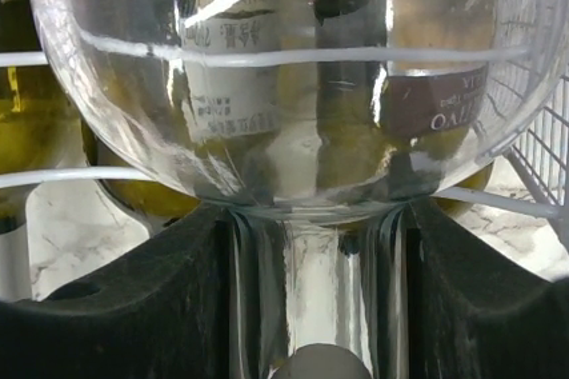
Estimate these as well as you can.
Which side edge of the image, left or right, would the rack @ (551, 164) reach if pushed sideways along the longest route out?
Answer: Left
Moving the rack @ (551, 164) which way, right or left, would make it less off-centre in the picture?
Answer: Left
